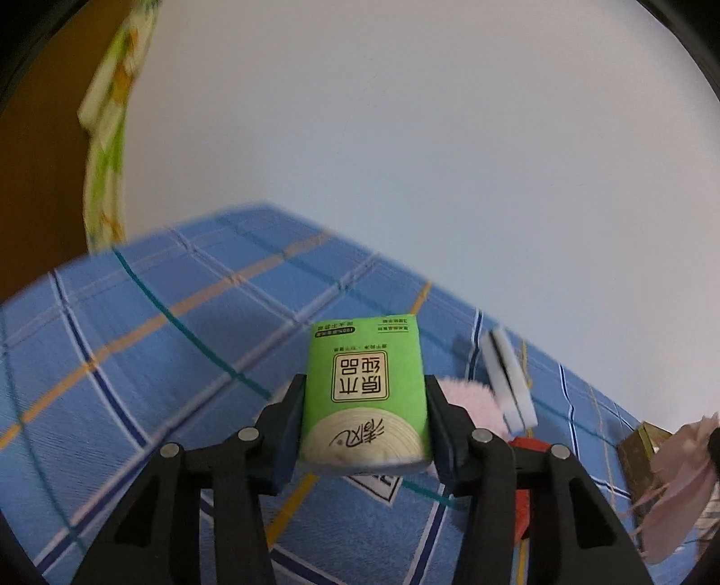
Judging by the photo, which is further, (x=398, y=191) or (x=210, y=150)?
(x=210, y=150)

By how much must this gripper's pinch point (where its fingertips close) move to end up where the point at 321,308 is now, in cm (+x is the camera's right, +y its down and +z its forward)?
(-3.6, -3.1, 11.9)

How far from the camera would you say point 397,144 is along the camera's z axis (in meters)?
0.304

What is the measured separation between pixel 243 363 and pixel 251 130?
0.385 meters

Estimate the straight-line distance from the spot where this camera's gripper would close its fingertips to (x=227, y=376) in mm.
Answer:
89

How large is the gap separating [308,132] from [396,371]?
14.40 inches

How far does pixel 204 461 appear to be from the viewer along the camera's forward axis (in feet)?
0.214

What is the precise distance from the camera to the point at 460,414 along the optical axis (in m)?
0.088

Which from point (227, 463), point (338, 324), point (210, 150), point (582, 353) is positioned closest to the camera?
point (227, 463)

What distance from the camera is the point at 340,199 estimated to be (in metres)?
0.367

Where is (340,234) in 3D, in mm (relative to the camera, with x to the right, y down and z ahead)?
(-31, -101, 390)

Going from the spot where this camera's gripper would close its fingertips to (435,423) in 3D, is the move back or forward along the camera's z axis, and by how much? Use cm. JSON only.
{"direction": "back", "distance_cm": 4.3}

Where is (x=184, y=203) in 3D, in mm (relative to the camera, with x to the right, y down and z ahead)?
(-388, -221, 488)

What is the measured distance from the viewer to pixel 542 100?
204mm

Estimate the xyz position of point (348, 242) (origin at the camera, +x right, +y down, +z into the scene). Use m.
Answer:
(-0.019, -0.088, 0.390)

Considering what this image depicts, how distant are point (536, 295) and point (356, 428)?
1.061 ft

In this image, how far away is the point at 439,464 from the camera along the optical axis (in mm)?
79

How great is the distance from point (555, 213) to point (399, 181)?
0.652ft

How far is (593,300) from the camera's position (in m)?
0.274

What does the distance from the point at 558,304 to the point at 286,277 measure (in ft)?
1.100

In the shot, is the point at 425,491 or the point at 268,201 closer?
the point at 425,491

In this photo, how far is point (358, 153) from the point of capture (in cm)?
32.7

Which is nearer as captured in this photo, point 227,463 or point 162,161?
point 227,463

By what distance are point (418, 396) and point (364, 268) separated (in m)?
0.259

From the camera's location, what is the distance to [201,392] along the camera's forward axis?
0.458ft

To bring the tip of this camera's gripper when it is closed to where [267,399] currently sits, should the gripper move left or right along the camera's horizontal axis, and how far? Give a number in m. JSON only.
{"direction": "left", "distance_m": 0.057}

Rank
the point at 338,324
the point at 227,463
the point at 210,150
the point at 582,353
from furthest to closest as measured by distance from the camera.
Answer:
the point at 210,150, the point at 582,353, the point at 338,324, the point at 227,463
